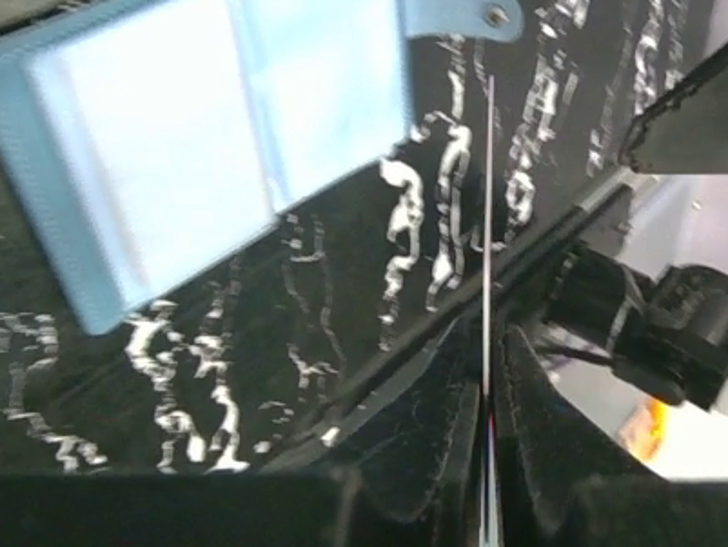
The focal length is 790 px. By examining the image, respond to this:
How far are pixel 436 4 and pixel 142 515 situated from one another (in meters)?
0.328

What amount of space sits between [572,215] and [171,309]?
33.0 centimetres

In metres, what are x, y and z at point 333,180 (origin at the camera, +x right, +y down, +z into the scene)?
(-0.012, -0.040, 0.344)

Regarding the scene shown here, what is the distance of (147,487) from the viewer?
0.035m

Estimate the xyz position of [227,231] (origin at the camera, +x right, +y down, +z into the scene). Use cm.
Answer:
(-4.8, -1.5, 29.6)

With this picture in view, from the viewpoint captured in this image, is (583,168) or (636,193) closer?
(583,168)

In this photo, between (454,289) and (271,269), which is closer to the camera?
(271,269)

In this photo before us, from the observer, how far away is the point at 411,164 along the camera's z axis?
37.9cm

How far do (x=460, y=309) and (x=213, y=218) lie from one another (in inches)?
8.94

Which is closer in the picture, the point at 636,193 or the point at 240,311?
the point at 240,311

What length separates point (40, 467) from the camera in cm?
29.6

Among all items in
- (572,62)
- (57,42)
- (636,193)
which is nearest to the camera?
(57,42)

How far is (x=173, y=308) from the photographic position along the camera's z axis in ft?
1.010

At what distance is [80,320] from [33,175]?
0.194ft

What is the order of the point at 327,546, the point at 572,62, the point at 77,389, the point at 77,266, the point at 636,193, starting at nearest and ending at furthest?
the point at 327,546 < the point at 77,266 < the point at 77,389 < the point at 572,62 < the point at 636,193

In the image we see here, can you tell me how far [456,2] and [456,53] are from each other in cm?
3.2

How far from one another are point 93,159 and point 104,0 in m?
0.046

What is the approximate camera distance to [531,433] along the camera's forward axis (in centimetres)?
8.8

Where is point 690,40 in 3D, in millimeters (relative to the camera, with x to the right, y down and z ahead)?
(259, -185, 585)

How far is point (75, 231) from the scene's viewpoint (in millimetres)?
255

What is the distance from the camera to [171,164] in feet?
0.872

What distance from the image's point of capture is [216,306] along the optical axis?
324mm

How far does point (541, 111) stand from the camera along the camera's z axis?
45.2cm
